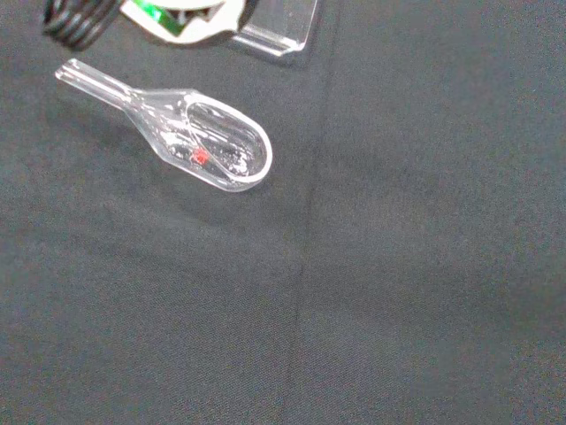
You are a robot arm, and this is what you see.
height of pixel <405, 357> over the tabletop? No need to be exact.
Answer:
About 0.00 m.
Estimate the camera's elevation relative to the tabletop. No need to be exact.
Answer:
About 0.22 m.
